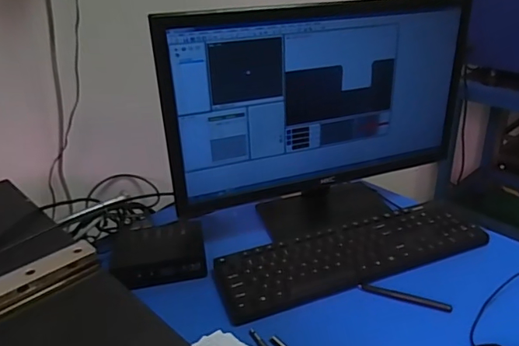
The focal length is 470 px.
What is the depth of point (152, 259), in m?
0.698
